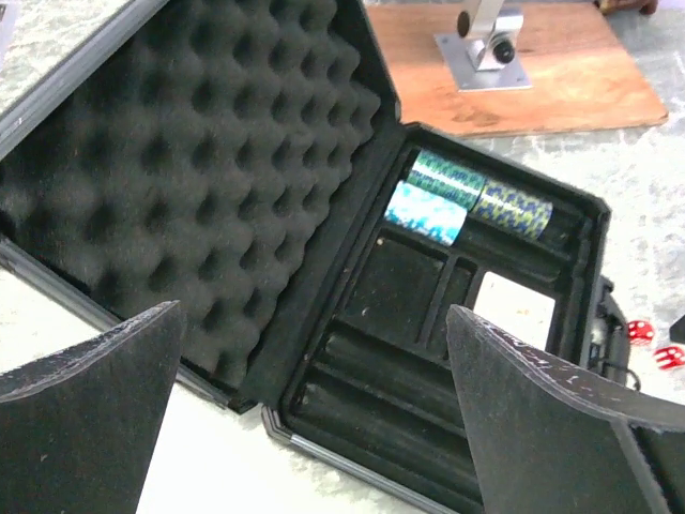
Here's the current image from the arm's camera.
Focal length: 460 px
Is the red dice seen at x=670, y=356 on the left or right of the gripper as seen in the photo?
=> That's right.
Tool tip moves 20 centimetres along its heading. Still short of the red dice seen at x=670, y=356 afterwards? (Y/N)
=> N
